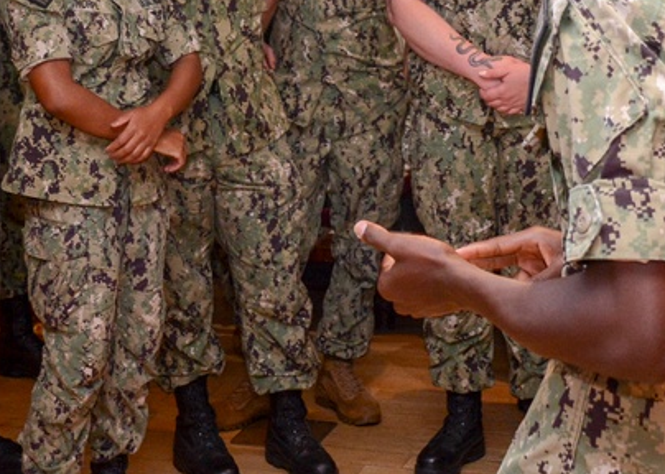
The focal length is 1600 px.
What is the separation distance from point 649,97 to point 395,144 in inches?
122

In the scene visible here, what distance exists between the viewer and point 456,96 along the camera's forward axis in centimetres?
390

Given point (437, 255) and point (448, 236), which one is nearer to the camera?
point (437, 255)

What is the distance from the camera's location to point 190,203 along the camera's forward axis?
12.5 ft

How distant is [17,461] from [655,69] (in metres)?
2.92

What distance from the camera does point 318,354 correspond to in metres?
4.22

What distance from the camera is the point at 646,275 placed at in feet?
4.21

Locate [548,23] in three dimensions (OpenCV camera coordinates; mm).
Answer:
(180, -178, 1339)

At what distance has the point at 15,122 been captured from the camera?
4.30 meters

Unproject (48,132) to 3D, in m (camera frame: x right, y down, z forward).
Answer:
(-0.59, -0.22, 3.27)

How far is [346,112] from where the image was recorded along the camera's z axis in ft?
14.2

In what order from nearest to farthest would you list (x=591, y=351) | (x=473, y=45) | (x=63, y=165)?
1. (x=591, y=351)
2. (x=63, y=165)
3. (x=473, y=45)

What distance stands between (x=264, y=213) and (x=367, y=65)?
66 centimetres

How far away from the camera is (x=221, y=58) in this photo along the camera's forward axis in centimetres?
377

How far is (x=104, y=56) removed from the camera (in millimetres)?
3311

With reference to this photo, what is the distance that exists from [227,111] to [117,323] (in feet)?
2.04

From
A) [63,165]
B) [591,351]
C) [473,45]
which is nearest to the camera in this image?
[591,351]

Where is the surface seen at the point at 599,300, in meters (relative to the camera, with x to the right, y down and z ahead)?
(0.21, 0.05, 1.31)

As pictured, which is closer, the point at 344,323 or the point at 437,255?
the point at 437,255

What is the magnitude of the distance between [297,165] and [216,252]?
0.38 m

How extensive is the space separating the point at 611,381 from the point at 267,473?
2.65 meters

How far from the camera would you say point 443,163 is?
3.93 metres

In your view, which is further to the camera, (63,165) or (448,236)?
(448,236)
